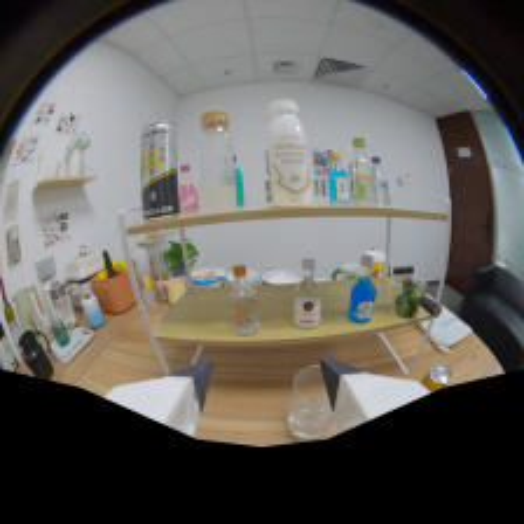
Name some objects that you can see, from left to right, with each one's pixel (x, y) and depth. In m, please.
1. orange basket: [115, 295], 0.609 m
2. white bottle: [146, 286], 0.723 m
3. black and yellow can: [160, 192], 0.228 m
4. green plant: [174, 256], 1.403 m
5. pink bottle: [188, 195], 0.340 m
6. two-tier wooden rack: [200, 316], 0.332 m
7. glass bottle with tan lid: [218, 176], 0.229 m
8. clear bottle with orange cap: [242, 298], 0.263 m
9. white bottle: [288, 146], 0.208 m
10. clear bottle with grey cap: [307, 295], 0.264 m
11. clear drinking glass: [309, 415], 0.190 m
12. blue bottle: [340, 192], 0.317 m
13. blue bottle: [363, 295], 0.261 m
14. clear bottle with green cap: [363, 181], 0.219 m

